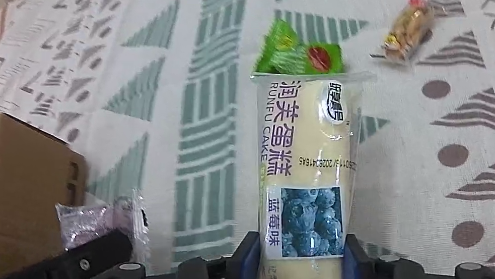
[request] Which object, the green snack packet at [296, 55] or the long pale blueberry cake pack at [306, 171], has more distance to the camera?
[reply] green snack packet
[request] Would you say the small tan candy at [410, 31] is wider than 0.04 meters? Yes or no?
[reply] no
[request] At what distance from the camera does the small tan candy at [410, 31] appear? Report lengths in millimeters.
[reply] 232
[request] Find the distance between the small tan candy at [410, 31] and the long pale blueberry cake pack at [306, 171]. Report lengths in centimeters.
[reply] 14.5
